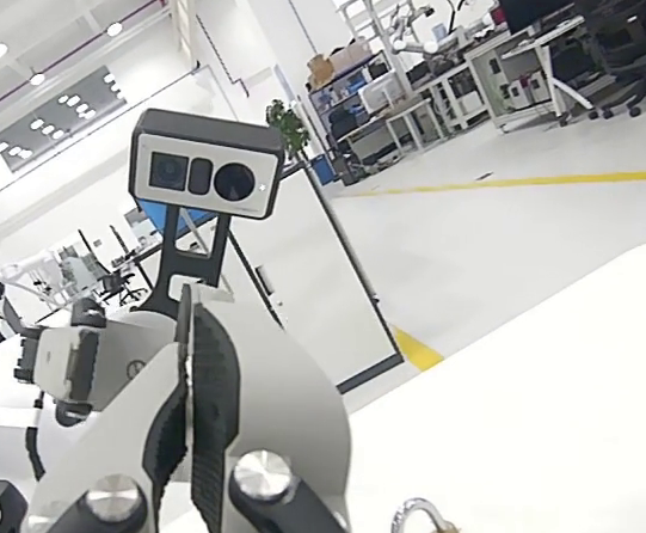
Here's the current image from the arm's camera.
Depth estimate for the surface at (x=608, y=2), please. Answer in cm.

about 452.6 centimetres

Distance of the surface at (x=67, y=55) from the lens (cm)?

about 634.2 centimetres

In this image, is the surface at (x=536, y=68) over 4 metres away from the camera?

yes

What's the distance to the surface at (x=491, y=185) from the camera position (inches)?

about 174.9 inches

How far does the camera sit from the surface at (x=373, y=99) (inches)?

about 253.8 inches

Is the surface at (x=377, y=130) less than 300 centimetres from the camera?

no

